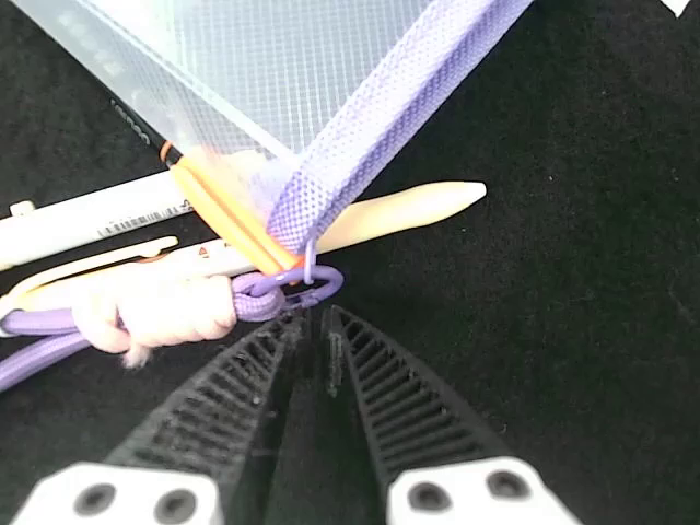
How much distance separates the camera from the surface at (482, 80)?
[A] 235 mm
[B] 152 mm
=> B
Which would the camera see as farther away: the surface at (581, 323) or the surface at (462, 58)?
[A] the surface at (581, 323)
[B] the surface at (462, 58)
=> A
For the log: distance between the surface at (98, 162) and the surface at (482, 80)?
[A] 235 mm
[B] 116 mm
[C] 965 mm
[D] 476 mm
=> B
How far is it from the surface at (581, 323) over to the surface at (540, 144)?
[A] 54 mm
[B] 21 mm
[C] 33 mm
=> A
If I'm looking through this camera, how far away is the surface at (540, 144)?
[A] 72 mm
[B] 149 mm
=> B
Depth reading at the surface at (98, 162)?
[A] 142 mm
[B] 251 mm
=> A
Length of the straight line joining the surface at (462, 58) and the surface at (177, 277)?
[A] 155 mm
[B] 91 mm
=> B
